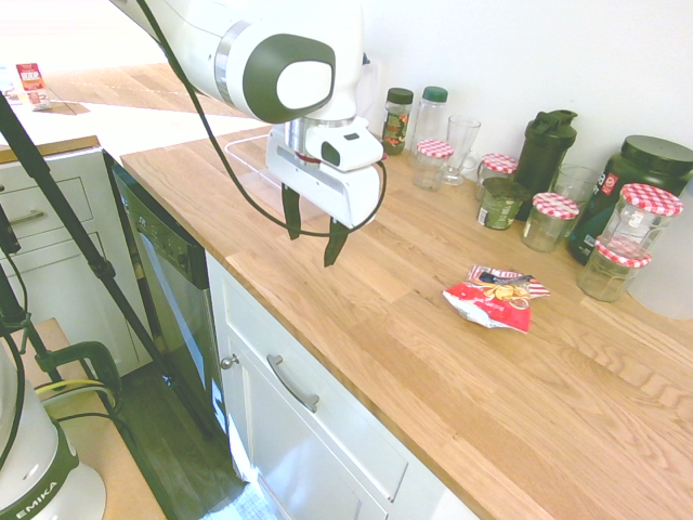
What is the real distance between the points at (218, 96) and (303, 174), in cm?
15.7
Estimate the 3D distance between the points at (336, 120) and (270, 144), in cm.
14.8
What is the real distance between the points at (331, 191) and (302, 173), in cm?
6.0
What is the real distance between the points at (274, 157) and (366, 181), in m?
0.173
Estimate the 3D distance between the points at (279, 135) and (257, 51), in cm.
20.0
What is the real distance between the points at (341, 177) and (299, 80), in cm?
13.1
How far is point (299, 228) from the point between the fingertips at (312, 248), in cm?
4.3
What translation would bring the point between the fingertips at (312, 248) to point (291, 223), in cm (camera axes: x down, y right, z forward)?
-3.9, -3.2, -0.1
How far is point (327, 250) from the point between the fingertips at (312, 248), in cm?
5.3
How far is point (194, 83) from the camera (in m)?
0.460
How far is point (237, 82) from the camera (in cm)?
40.0
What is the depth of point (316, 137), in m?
0.493
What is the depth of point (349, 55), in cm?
45.5
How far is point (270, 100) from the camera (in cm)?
40.0
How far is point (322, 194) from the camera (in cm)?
55.5
